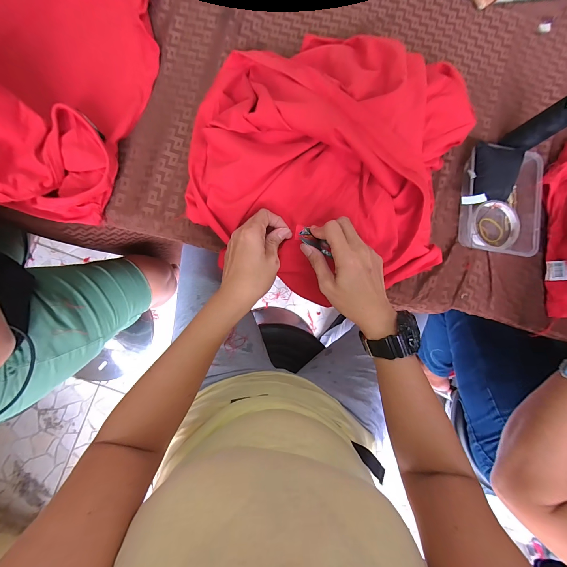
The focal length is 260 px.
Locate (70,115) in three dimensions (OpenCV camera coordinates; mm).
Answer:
(-296, -234, 364)

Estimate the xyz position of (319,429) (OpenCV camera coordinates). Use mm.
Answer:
(50, 201, 360)

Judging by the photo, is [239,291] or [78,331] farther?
[78,331]

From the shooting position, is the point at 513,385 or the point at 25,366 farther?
the point at 513,385

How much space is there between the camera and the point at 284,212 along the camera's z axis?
1.167ft

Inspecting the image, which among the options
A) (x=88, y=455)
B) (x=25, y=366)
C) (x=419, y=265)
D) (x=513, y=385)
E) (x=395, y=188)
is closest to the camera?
(x=88, y=455)

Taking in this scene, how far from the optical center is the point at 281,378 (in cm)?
45.0

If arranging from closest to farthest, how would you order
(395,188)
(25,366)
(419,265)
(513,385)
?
(395,188) < (419,265) < (25,366) < (513,385)

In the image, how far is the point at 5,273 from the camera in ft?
1.415

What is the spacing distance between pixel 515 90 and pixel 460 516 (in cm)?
66.5

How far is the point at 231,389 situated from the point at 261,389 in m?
0.051

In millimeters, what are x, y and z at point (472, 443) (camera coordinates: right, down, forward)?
(416, 353, 575)

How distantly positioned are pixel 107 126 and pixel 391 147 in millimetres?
418

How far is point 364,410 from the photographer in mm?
468

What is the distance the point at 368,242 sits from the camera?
1.238 feet

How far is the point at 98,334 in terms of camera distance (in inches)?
21.28

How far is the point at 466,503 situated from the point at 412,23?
715 millimetres

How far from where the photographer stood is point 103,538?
20.7 cm

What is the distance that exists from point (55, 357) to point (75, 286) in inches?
5.48

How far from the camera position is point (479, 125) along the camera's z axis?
0.458 meters

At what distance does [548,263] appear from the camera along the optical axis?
44.6cm

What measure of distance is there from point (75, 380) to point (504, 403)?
132.2cm
